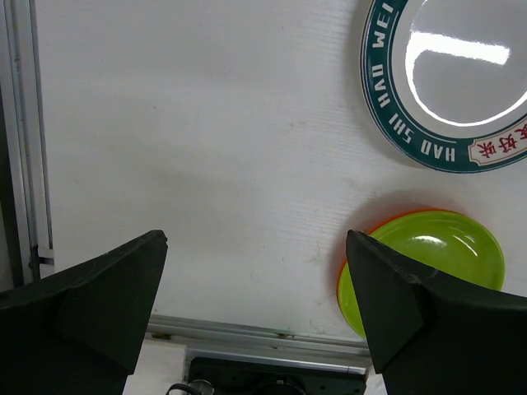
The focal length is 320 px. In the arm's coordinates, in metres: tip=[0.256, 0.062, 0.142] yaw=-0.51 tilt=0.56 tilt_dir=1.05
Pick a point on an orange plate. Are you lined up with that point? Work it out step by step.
Orange plate: at (342, 285)
Going straight down, the gripper lands at: (257, 171)
Error right in the image: about 0.078 m
Error up in the image: about -0.109 m
Image right, in the arm's axes = (cos(yaw), sin(yaw)) = (cos(-0.51), sin(-0.51)) = (0.873, -0.488)
Image up, in the arm's axes = (-sin(yaw), cos(yaw)) = (0.488, 0.873)
Move = error right * image right + error up * image up = 0.078 * (0.873, -0.488) + (-0.109) * (0.488, 0.873) = (0.015, -0.133) m
Target = tip + move = (0.256, 0.062) + (0.015, -0.133) = (0.271, -0.071) m
Distance to move = sqrt(0.015^2 + (-0.133)^2) = 0.134 m
Lined up (within 0.02 m)? 0.134 >= 0.02, so no
